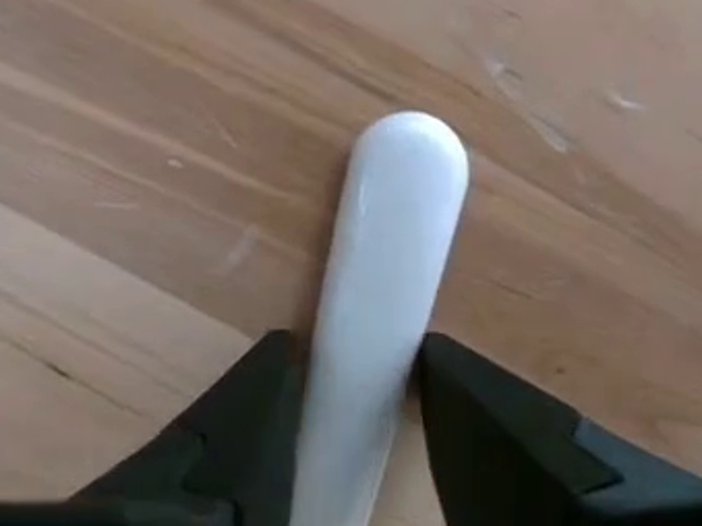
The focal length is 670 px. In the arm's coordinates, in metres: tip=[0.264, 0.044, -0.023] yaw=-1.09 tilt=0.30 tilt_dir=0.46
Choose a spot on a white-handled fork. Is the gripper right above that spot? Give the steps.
White-handled fork: pixel (371, 313)
Going straight down, the gripper lands at: (368, 355)
Offset right in the image ≈ -0.002 m
Offset up in the image ≈ 0.010 m
Image right, in the arm's axes = (cos(yaw), sin(yaw)) = (cos(-1.09), sin(-1.09)) = (0.462, -0.887)
Image up, in the arm's axes = (-sin(yaw), cos(yaw)) = (0.887, 0.462)
Move = offset right × image right + offset up × image up = -0.002 × (0.462, -0.887) + 0.010 × (0.887, 0.462) = (0.008, 0.006) m
New position = tip + move = (0.264, 0.044) + (0.008, 0.006) = (0.272, 0.050) m
Distance to move = √(0.008² + 0.006²) = 0.010 m
Lined up (within 0.02 m)? 0.010 < 0.02, so yes
